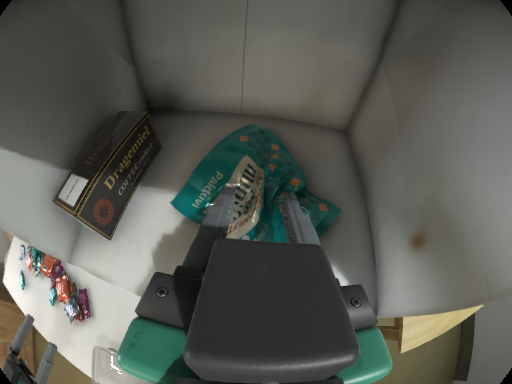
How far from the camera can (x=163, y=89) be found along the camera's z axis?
0.261m

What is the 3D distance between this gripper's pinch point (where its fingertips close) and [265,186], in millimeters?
31

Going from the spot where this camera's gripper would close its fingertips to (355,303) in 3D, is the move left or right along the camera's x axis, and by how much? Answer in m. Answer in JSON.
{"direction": "right", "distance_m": 0.033}

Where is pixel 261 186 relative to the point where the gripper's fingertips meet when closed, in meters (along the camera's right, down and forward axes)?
(0.003, -0.011, 0.014)

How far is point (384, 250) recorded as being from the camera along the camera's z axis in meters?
0.167

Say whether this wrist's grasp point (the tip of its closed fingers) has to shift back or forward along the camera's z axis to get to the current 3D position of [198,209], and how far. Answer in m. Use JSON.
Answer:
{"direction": "forward", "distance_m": 0.021}

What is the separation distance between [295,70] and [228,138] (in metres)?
0.140

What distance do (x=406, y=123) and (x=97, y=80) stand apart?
14.77 inches

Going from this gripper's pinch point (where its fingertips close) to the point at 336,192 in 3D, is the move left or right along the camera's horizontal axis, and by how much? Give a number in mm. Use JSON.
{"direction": "right", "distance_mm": 101}

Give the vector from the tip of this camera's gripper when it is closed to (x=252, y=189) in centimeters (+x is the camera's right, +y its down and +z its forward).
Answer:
(-0.6, -0.8, 2.7)

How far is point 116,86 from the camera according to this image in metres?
0.192

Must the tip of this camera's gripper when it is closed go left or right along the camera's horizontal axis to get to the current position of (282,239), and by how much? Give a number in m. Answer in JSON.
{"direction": "right", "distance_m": 0.023}

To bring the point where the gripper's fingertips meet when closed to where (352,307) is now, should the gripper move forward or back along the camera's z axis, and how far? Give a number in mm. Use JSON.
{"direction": "back", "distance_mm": 118}

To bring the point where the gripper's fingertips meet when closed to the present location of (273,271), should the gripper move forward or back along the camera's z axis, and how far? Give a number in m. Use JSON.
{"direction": "back", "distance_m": 0.129}

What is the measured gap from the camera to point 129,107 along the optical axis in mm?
238

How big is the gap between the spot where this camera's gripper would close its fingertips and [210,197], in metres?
0.056

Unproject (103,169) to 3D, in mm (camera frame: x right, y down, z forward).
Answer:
(-154, -23, 144)

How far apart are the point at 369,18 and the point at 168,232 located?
1.181 feet

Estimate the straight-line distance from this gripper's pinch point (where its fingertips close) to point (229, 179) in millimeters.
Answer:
47

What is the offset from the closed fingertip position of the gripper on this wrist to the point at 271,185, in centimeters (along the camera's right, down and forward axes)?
(1.4, -1.3, 3.3)
